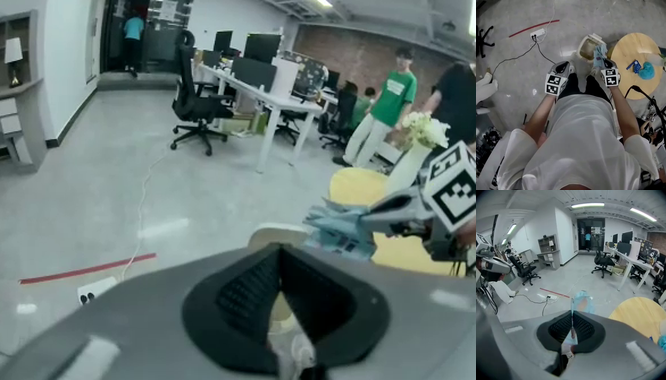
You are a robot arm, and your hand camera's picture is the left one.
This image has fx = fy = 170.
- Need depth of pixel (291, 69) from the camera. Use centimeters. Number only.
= 108.4
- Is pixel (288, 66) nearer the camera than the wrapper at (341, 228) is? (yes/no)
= No.
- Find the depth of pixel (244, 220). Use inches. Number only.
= 49.5
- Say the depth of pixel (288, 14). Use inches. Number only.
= 121.2
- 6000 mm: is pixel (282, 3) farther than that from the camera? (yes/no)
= No.
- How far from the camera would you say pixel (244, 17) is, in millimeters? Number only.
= 2919
